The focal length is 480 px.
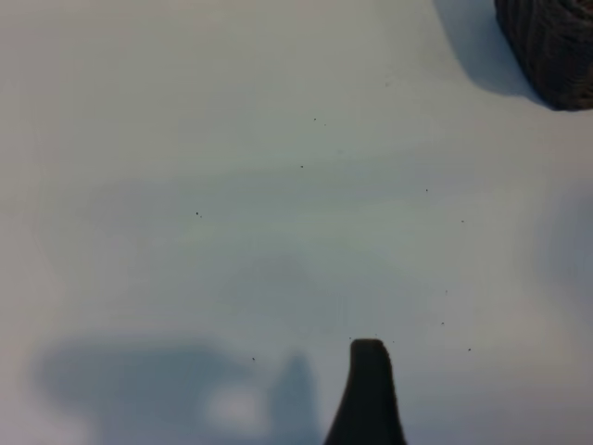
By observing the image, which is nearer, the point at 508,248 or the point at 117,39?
the point at 508,248

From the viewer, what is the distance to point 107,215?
35.6cm

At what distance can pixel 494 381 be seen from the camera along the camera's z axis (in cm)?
29.5

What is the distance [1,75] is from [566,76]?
19.10 inches

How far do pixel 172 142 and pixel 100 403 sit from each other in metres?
0.206

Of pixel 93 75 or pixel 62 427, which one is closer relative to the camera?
pixel 62 427

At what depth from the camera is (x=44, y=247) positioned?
1.110ft

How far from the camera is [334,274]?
0.333 metres

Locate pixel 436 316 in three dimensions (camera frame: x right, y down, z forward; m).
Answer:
(0.089, 0.070, 0.318)

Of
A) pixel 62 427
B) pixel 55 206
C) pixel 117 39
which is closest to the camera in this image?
pixel 62 427

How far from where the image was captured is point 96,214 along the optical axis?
356mm

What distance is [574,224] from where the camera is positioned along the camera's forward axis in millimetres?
364

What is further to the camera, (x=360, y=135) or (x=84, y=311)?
(x=360, y=135)

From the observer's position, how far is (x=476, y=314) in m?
0.320

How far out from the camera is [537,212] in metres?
0.369

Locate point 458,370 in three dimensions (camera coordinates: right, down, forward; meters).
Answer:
(0.097, 0.099, 0.298)

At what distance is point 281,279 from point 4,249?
0.194m

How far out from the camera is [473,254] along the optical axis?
1.136 ft

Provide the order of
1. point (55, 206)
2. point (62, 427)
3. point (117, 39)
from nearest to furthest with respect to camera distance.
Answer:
point (62, 427), point (55, 206), point (117, 39)

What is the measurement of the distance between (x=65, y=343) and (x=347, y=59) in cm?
33.8

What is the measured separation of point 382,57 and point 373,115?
79 mm

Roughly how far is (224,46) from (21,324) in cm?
30.0

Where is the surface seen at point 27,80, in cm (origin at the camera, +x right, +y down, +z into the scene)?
(-24.6, -11.6, 43.2)
